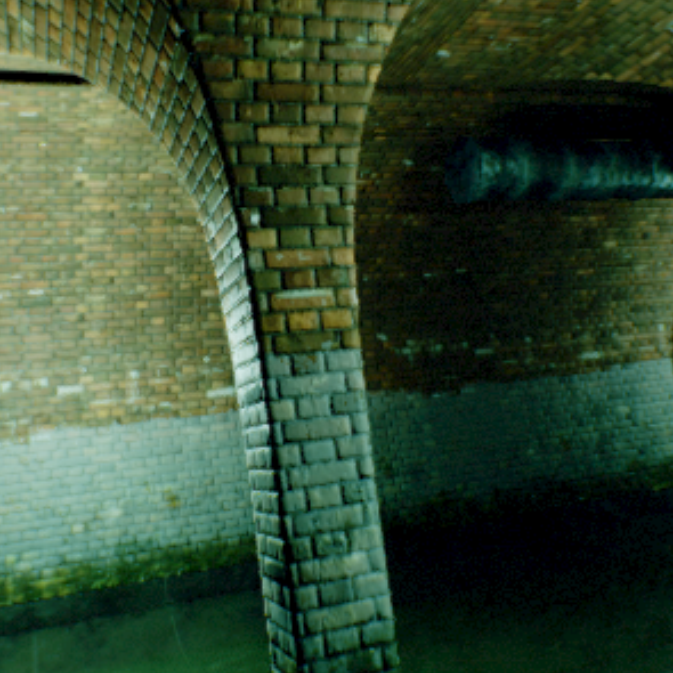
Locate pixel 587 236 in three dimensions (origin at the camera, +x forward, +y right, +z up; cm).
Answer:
(975, 322, 135)

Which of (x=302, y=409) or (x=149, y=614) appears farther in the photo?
(x=149, y=614)

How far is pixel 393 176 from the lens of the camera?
8.03 meters

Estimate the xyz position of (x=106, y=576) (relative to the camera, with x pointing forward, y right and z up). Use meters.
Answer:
(7.36, -2.34, -2.37)

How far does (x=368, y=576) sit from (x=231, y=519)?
199 inches

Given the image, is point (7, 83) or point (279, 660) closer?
point (279, 660)

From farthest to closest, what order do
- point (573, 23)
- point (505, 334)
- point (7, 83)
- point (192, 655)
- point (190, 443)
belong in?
point (505, 334)
point (190, 443)
point (192, 655)
point (573, 23)
point (7, 83)

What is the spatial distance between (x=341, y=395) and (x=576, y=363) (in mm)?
7391

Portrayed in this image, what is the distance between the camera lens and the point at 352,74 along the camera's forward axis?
3.26m

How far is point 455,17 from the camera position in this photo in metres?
5.35

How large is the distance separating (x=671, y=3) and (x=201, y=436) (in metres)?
5.85

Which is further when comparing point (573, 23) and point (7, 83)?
point (573, 23)

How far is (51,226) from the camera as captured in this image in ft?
22.9

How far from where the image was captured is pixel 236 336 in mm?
3385

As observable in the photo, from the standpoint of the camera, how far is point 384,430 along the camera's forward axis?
28.7 ft

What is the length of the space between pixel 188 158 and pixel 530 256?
6.81 meters

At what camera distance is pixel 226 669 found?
6.30 metres

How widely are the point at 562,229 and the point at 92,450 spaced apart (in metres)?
6.31

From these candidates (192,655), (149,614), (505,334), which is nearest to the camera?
(192,655)

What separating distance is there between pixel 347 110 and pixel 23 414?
5.43 meters

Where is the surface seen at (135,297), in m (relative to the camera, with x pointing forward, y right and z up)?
(7.64, -2.17, 0.43)

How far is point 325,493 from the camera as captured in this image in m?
3.11

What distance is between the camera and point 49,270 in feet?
23.6
